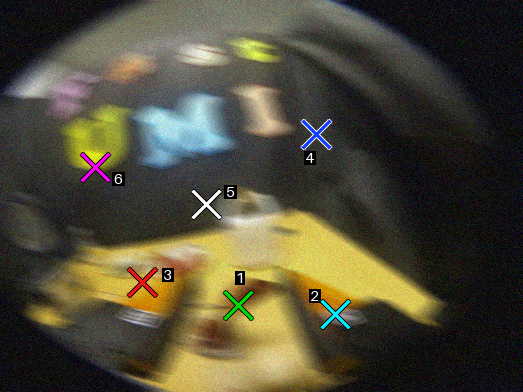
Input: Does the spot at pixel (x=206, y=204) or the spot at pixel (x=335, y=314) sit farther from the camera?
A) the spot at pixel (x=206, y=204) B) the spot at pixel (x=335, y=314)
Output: A
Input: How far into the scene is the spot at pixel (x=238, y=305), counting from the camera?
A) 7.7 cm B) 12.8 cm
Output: B
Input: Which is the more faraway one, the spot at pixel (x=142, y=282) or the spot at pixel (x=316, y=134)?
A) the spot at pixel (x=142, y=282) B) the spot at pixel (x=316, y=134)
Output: B
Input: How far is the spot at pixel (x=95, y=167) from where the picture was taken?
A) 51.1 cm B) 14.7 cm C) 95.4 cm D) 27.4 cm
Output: A
